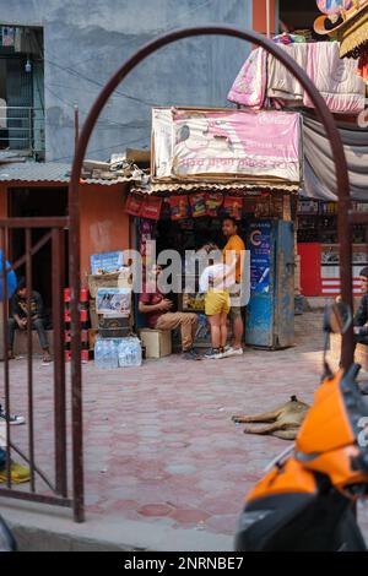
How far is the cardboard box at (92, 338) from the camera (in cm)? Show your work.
Endpoints: (92, 328), (92, 350)
True size ≈ 33.9 cm
Apparent size = 350 - 328 = 22 px
Focal length ≈ 660 px
Distance from the camera = focal length · true size / apparent size = 660 · 33.9 / 22 = 1017.0 cm
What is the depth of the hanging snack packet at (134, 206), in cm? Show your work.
Endpoints: (134, 194), (134, 216)
True size ≈ 33.9 cm
Apparent size = 216 - 194 = 22 px
Distance from the camera = focal length · true size / apparent size = 660 · 33.9 / 22 = 1017.0 cm
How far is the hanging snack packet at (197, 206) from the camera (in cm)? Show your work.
Endpoints: (197, 193), (197, 217)
True size ≈ 36.9 cm
Apparent size = 217 - 193 = 24 px
Distance from the camera = focal length · true size / apparent size = 660 · 36.9 / 24 = 1014.8 cm
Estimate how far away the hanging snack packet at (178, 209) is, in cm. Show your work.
Endpoints: (178, 195), (178, 219)
True size ≈ 37.9 cm
Apparent size = 219 - 195 = 24 px
Distance from the camera = focal length · true size / apparent size = 660 · 37.9 / 24 = 1042.2 cm
